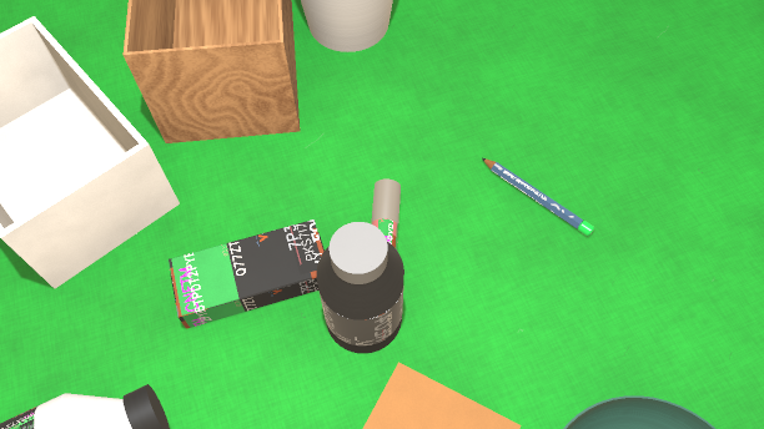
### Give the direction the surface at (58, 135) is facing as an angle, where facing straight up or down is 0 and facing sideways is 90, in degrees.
0 degrees.

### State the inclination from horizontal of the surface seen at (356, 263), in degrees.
0 degrees.

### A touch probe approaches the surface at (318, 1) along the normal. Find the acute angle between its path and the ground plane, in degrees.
6 degrees.

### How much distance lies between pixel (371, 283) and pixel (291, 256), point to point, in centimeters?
9.4 centimetres.

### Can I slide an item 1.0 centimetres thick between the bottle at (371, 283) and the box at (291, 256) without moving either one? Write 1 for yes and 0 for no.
0

